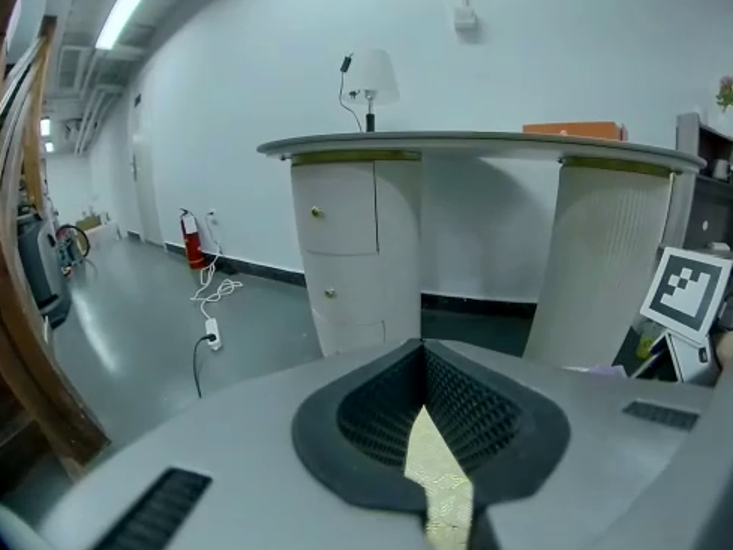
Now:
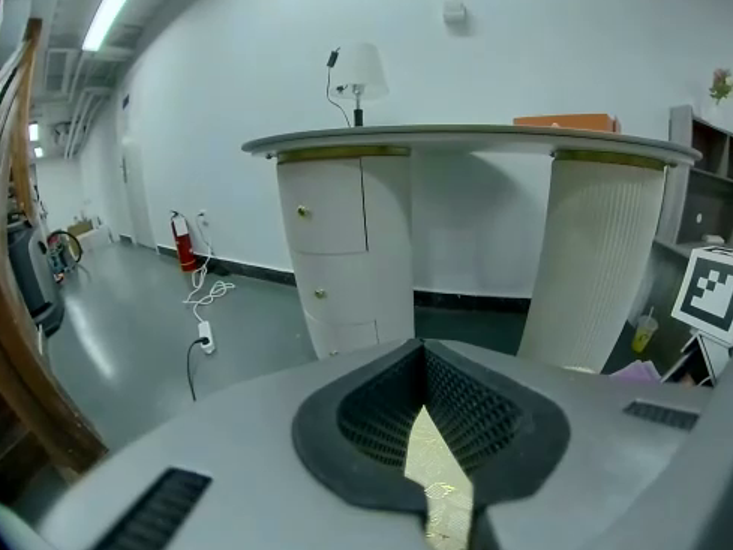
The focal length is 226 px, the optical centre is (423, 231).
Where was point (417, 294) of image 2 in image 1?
[424, 297]
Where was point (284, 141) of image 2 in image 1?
[298, 144]
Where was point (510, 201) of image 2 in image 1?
[518, 206]
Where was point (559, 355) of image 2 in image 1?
[564, 360]
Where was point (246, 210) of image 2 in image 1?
[256, 210]
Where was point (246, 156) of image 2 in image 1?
[261, 157]
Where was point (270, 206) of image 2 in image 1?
[280, 206]
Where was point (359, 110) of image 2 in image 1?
[370, 114]
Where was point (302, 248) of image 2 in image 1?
[313, 248]
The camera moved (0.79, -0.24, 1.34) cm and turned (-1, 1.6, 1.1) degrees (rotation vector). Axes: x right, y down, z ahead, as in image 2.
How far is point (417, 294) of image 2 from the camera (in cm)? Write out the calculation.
In image 1: (424, 297)
Lens distortion: small
With the camera's turn undone = (424, 297) rotated by (1, -1.6, -1.1) degrees = (419, 293)
Disparity in x = 419 - 417 = 2 px, too small to triangulate
Depth ≈ 109.4 cm
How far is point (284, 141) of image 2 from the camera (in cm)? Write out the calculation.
In image 1: (298, 144)
Lens distortion: too large to triangulate
Depth ≈ 39.8 cm
